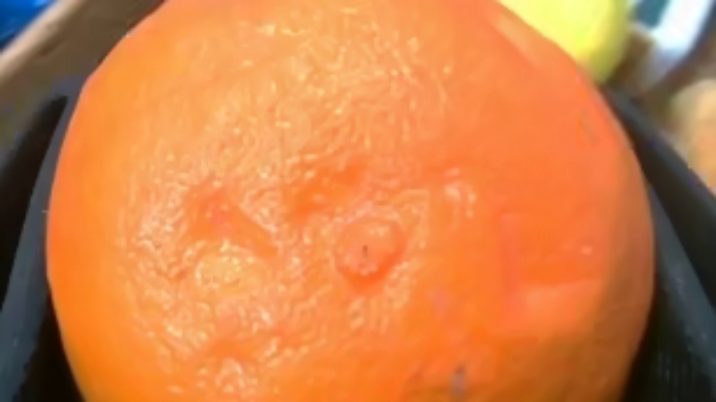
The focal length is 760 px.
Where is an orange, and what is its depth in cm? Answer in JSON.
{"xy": [352, 265], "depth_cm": 6.8}
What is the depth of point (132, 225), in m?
0.07
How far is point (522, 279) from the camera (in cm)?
7.0
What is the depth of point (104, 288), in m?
0.07
